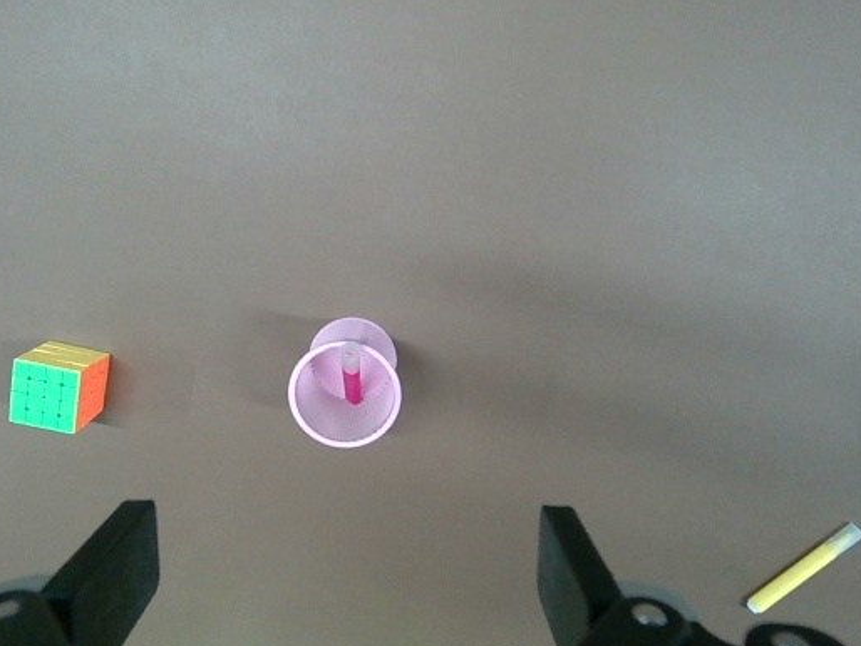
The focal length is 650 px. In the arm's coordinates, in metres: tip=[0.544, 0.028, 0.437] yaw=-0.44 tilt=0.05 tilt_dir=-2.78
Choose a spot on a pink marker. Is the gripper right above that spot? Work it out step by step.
Pink marker: pixel (349, 352)
Spot straight below the gripper: (397, 305)
Error right in the picture ≈ -0.040 m
Error up in the picture ≈ -0.032 m
Picture right, in the arm's axes = (cos(yaw), sin(yaw)) = (cos(-0.44), sin(-0.44)) = (0.905, -0.426)
Picture up, in the arm's axes = (-sin(yaw), cos(yaw)) = (0.426, 0.905)
Move = error right × picture right + error up × picture up = -0.040 × (0.905, -0.426) + (-0.032) × (0.426, 0.905) = (-0.050, -0.012) m
Target = tip + move = (0.544, 0.028) + (-0.050, -0.012) = (0.494, 0.016) m
Length of the move = √((-0.050)² + (-0.012)²) = 0.051 m
Lined up (within 0.02 m)? 0.051 ≥ 0.02, so no
